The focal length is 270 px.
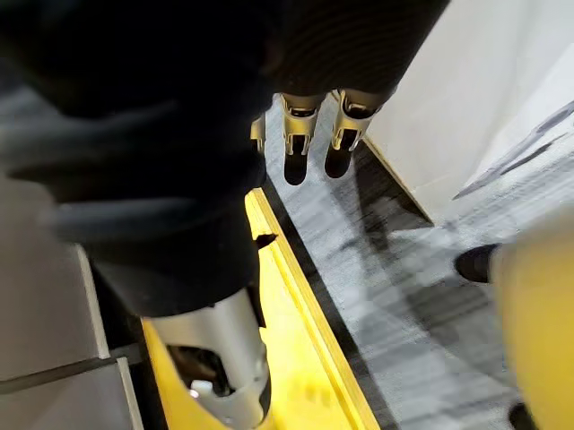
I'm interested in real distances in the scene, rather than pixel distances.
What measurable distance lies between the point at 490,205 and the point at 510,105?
35.4 cm

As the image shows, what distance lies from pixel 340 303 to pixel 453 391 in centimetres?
25.3

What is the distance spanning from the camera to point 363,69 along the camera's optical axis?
6.6cm

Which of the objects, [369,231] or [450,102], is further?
[369,231]

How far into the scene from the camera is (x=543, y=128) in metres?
0.237

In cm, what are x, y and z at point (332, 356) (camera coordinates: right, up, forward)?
(8.5, -20.9, 42.7)

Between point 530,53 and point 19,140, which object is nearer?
point 19,140

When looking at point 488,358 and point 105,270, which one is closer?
point 105,270

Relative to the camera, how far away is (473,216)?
0.465 meters

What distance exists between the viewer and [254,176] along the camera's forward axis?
0.228ft

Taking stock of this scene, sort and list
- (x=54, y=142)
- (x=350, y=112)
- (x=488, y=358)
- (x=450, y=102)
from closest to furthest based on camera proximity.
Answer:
(x=54, y=142)
(x=350, y=112)
(x=450, y=102)
(x=488, y=358)

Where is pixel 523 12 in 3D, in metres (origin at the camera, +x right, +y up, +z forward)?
(0.101, 0.087, 0.106)

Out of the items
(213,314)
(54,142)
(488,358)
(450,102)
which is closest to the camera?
(54,142)

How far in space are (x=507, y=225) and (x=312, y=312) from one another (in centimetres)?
35.1

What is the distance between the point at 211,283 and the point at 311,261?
23.37 inches

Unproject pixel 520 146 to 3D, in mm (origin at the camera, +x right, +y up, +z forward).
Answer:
(233, 76, 256)

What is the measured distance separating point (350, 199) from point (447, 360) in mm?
361

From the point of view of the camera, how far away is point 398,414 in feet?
1.762

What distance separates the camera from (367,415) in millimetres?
410

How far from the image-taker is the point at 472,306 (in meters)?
0.478

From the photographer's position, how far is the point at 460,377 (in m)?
0.483

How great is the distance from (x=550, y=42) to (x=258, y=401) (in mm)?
214

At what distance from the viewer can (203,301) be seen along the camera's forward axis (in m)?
0.071
